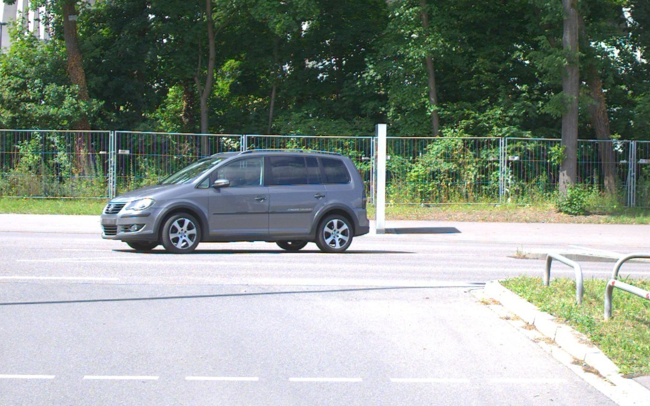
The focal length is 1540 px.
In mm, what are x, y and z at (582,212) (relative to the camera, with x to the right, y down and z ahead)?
(6571, 250, 39255)

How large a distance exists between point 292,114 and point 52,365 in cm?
3487

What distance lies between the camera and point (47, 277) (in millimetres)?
17565

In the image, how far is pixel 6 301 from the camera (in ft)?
49.8

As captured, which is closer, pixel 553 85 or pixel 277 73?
pixel 553 85

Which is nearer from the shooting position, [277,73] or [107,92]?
[107,92]

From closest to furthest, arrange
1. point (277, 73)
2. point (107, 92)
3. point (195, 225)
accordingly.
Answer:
point (195, 225) → point (107, 92) → point (277, 73)

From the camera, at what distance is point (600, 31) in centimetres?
4304

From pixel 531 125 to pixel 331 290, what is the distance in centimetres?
2762

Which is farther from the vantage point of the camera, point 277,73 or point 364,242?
point 277,73

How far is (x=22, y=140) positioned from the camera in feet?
141

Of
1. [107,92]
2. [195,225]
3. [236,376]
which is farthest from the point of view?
[107,92]

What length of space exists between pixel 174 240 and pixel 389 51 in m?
23.7

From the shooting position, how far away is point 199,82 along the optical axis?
49.7 m

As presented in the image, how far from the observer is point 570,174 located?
4364 centimetres

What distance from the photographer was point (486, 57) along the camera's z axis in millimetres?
44224

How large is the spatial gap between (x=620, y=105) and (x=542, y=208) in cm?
581

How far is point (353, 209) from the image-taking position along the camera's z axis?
2492 cm

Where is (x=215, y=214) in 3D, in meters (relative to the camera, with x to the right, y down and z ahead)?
(-1.70, 0.18, 23.93)

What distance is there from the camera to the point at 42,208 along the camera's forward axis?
128 ft

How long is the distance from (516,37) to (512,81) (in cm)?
131

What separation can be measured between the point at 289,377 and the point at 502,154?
3249 cm

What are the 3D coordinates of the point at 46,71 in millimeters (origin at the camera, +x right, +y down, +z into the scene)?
(-7768, -3645, 43091)
